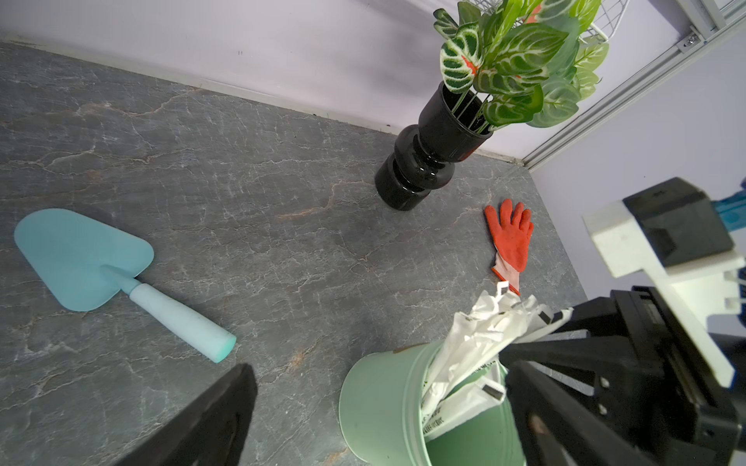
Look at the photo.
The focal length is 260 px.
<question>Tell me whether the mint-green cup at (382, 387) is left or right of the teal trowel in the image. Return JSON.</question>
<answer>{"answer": "right"}</answer>
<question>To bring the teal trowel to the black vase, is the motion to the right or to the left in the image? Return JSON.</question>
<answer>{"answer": "right"}</answer>
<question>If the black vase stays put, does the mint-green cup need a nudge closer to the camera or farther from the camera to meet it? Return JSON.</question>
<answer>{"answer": "farther"}</answer>
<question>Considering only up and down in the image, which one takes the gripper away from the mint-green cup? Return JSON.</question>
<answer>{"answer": "up"}</answer>
